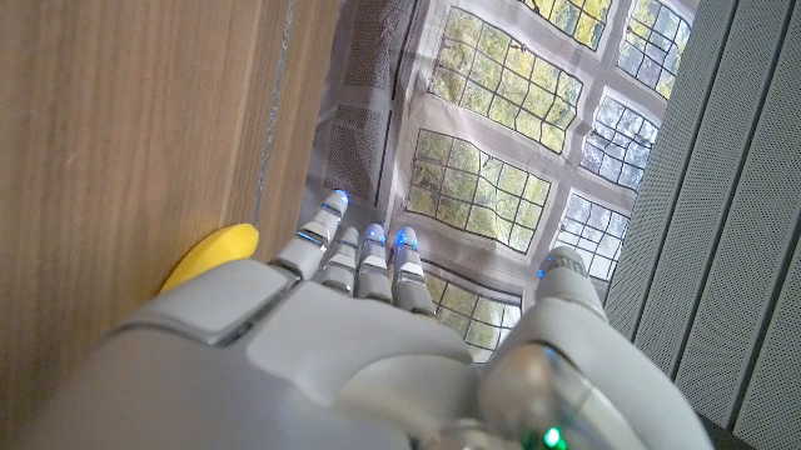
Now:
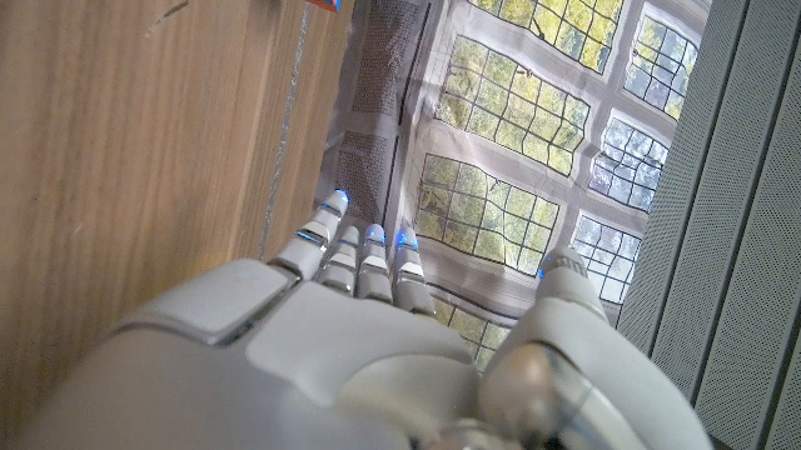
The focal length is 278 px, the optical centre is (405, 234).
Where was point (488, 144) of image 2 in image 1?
[482, 120]
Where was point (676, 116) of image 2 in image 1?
[667, 96]
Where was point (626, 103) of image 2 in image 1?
[618, 81]
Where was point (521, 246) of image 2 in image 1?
[512, 223]
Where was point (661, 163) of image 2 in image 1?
[651, 142]
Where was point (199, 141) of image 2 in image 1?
[190, 90]
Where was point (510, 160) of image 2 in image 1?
[503, 137]
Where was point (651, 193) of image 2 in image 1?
[640, 173]
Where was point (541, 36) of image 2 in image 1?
[536, 10]
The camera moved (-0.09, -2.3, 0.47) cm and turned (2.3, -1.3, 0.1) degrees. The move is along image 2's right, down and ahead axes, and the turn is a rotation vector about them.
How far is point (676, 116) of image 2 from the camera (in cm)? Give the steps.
Same point in image 1: (667, 96)
Lens distortion: small, but non-square pixels can throw off triangulation
Depth by eye ≈ 67.3 cm
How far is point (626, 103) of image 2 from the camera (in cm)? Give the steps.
Same point in image 1: (618, 81)
Lens distortion: small, but non-square pixels can throw off triangulation
Depth by eye ≈ 63.9 cm
